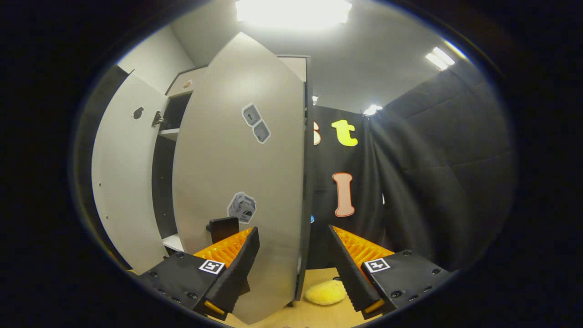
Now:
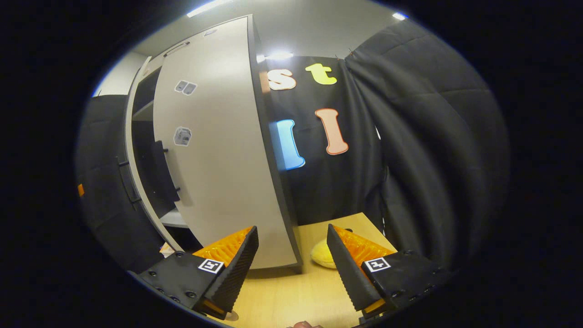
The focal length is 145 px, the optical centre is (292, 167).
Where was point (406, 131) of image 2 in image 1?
[411, 201]
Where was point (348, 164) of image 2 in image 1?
[351, 225]
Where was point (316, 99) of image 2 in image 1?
[335, 161]
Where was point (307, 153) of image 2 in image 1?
[317, 212]
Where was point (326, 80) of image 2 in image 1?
[348, 141]
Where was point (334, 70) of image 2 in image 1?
[357, 130]
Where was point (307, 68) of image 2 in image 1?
[333, 124]
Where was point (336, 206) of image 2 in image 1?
[330, 262]
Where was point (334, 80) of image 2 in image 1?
[355, 142]
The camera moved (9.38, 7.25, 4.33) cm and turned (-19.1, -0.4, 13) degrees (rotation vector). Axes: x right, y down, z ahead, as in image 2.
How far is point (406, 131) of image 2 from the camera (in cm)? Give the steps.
Match in image 1: (411, 201)
Lens distortion: too large to triangulate
Depth by eye ≈ 59.1 cm
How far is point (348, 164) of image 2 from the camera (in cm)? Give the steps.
Match in image 1: (351, 225)
Lens distortion: too large to triangulate
Depth by eye ≈ 87.8 cm
